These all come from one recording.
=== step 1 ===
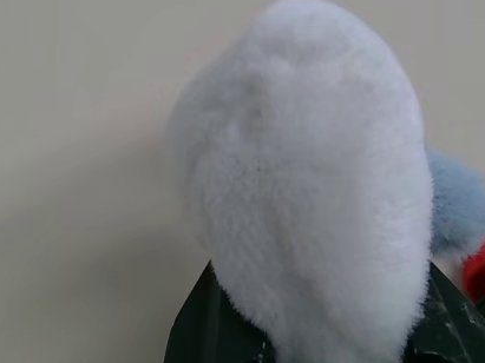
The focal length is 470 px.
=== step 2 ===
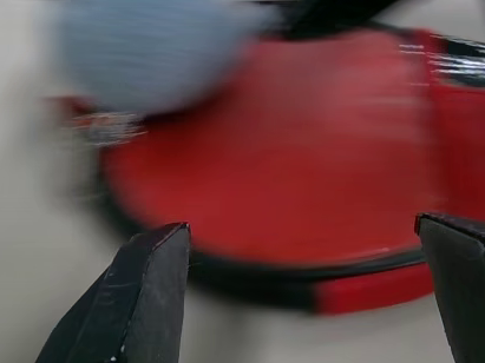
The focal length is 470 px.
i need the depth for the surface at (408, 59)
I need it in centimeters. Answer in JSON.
{"result_cm": 22.4}

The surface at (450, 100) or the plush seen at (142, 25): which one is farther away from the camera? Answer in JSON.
{"result": "surface at (450, 100)"}

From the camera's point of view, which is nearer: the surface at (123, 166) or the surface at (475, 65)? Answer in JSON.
{"result": "surface at (123, 166)"}

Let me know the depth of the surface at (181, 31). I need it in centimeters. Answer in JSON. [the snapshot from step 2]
{"result_cm": 16.2}

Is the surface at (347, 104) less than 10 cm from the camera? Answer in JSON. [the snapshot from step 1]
{"result": true}

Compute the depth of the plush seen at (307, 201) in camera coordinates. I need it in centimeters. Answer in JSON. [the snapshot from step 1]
{"result_cm": 6.1}

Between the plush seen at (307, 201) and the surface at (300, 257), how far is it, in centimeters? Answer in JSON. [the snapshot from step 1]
{"result_cm": 0.7}

